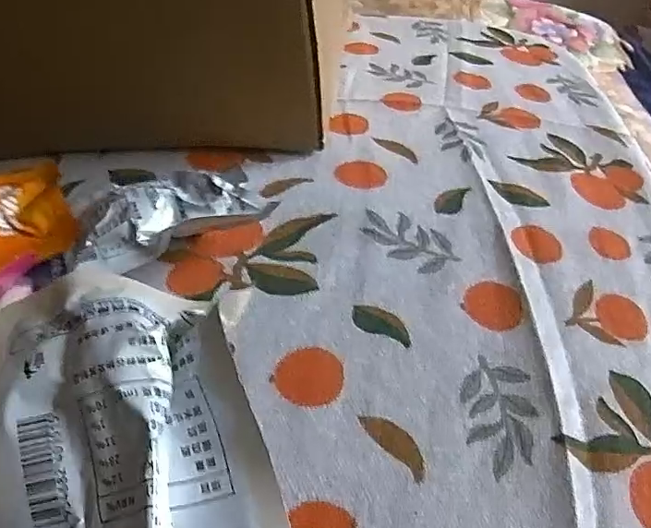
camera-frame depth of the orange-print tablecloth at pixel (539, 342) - 17 centimeters
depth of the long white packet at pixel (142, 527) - 9 centimeters
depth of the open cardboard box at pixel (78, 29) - 20 centimeters
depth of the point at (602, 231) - 21 centimeters
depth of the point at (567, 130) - 26 centimeters
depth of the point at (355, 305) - 18 centimeters
